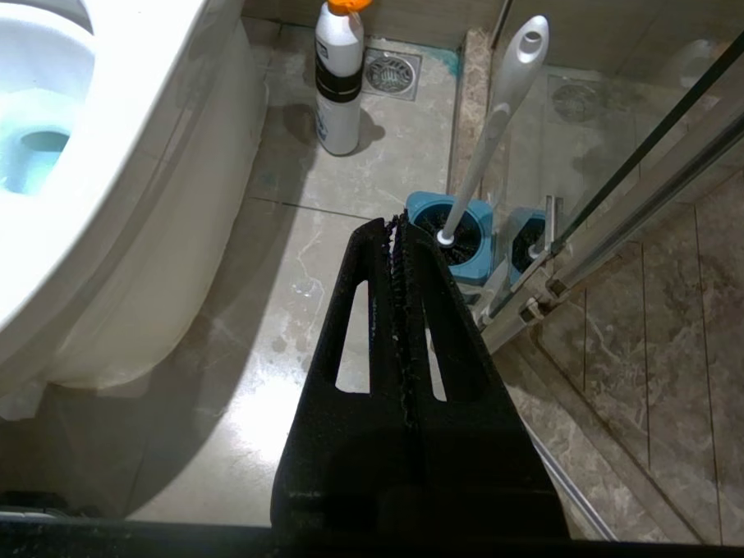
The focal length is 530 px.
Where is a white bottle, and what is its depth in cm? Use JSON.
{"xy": [340, 29], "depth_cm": 63.3}
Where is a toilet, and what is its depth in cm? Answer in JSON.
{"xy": [37, 95], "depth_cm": 54.9}
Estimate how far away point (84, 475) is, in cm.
65.6
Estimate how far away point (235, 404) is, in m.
0.691
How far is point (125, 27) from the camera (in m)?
0.399
